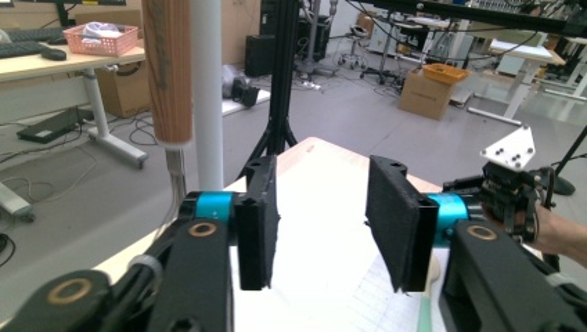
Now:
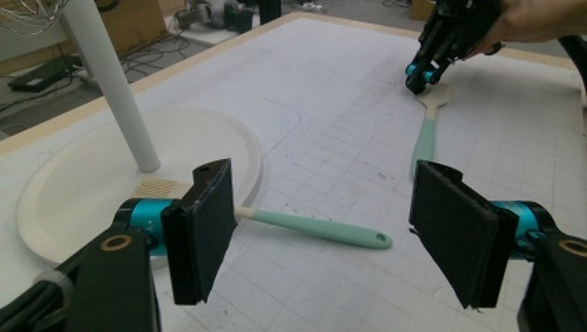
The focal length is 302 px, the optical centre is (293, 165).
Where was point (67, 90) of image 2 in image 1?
[74, 145]
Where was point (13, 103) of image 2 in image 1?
[18, 153]
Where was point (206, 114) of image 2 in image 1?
hidden
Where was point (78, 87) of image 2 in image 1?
[85, 143]
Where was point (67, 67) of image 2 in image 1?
[78, 120]
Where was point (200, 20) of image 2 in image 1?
hidden
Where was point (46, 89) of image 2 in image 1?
[53, 141]
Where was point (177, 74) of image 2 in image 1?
hidden
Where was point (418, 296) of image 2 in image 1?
out of view
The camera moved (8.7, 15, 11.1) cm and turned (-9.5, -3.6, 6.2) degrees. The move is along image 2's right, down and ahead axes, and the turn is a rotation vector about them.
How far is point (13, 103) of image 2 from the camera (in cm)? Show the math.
Match in image 1: (18, 153)
Lens distortion: small
Corrected for the turn = (18, 153) rotated by (9.5, 3.6, -6.2) degrees = (46, 132)
Disparity in x = 46 − 13 = 33 px
Pixels from centre = 46 − 293 = -247 px
Depth = (focal length × move right − pixels from centre × move ahead) / disparity = (302 × 8.7 − (-247) × 11.1) / 33 = (2627.4 − (-2741.7)) / 33 = 5369.1 / 33 = 162.7 cm
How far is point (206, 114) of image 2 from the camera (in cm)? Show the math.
Match in image 1: hidden, so can't triangulate
Depth ≈ 34.8 cm
